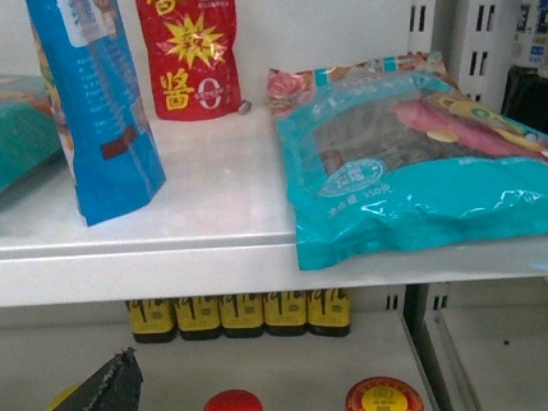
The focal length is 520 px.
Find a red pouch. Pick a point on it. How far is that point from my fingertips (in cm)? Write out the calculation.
Where the fingertips would meet: at (344, 374), depth ≈ 10.0 cm
Red pouch: at (185, 7), depth ≈ 51.0 cm
Forward = object depth − fingertip depth = 51.0 − 10.0 = 41.0 cm
Right of the fingertips ≈ -12.2 cm
Down from the fingertips ≈ -27.5 cm
Distance = √(forward² + right² + down²) = √(41.0² + (-12.2)² + (-27.5)²) = 50.9 cm
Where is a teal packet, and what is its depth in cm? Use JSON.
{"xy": [399, 164], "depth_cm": 31.2}
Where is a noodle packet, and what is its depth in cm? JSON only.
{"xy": [83, 54], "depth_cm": 28.7}
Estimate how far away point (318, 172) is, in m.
0.349
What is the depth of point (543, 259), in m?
0.303
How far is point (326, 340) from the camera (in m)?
0.714
